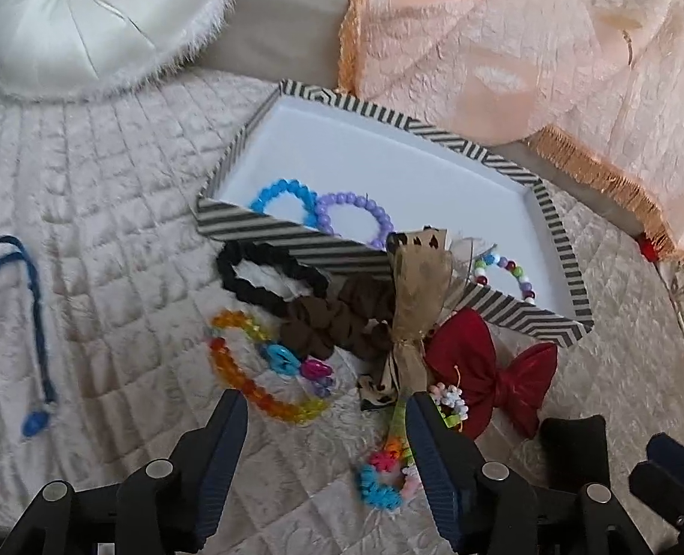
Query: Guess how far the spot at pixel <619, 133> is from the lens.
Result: 42.0 cm
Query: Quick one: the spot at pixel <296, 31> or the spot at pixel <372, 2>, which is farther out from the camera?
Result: The spot at pixel <296, 31>
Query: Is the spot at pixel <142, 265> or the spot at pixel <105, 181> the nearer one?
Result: The spot at pixel <142, 265>
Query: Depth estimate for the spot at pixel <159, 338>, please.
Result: 19.5 cm
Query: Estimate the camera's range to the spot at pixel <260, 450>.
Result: 17.1 cm
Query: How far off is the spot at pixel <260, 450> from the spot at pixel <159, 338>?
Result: 8.8 cm
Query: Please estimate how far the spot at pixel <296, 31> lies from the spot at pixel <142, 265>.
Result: 41.7 cm
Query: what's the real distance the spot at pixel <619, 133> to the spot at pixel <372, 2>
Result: 40.4 cm
